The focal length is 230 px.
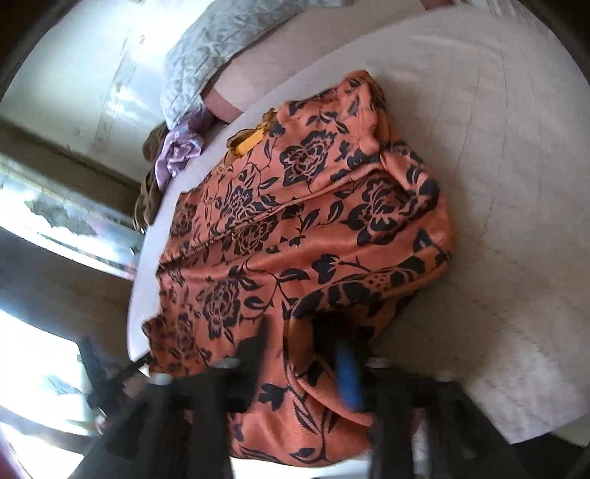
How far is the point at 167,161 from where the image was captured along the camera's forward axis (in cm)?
61.8

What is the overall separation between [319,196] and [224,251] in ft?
0.489

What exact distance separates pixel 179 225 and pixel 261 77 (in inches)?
17.80

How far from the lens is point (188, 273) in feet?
0.927

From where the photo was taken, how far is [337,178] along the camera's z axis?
180 mm

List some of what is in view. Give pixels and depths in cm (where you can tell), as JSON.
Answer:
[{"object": "pillow", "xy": [207, 48]}, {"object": "bed", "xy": [497, 184]}, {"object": "garment", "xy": [313, 206], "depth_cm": 20.2}]

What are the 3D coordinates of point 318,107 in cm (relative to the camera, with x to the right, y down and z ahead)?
(2.3, -17.8, 22.1)

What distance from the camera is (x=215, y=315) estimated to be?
0.794 ft

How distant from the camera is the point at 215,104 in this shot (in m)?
0.543

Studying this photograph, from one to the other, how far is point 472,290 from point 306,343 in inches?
3.96

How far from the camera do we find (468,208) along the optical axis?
116 millimetres

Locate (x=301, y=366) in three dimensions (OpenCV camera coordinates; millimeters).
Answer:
(1, 54, 105)

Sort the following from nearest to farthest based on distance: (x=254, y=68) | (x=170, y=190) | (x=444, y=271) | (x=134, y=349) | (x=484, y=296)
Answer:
(x=484, y=296) < (x=444, y=271) < (x=254, y=68) < (x=134, y=349) < (x=170, y=190)

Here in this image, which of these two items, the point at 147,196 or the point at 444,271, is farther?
the point at 147,196

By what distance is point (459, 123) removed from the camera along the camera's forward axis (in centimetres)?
13.0

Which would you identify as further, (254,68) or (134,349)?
(134,349)

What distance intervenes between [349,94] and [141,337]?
670mm

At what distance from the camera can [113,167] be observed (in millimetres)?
946
